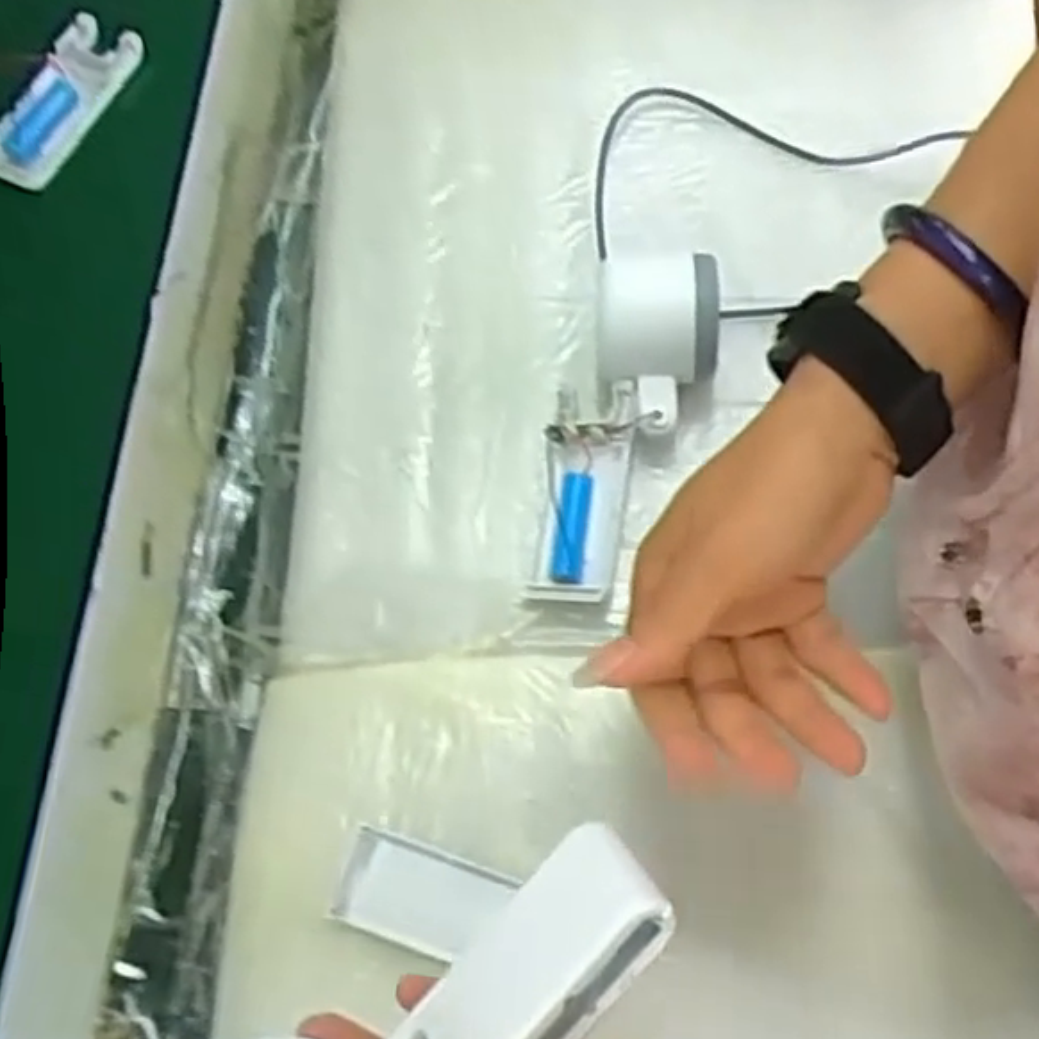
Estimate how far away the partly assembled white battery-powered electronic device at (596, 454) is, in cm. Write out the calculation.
Opposite edges: (678, 253), (564, 602)
True size ≈ 16.8 cm
Apparent size = √((678 - 564)² + (602 - 253)²) = 367 px
Focal length ≈ 1170 px
Depth = focal length · true size / apparent size = 1170 · 16.8 / 367 = 53.6 cm
